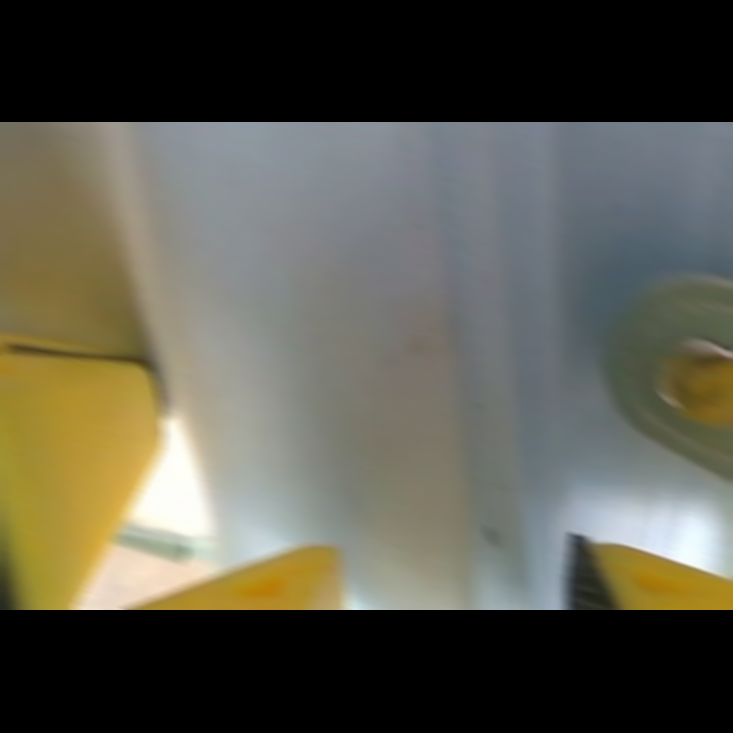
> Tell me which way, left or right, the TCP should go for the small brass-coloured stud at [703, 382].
Right
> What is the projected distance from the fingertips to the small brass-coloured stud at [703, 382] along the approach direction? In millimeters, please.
9 millimeters
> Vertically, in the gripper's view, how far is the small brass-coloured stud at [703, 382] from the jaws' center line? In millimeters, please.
Up: 23 millimeters
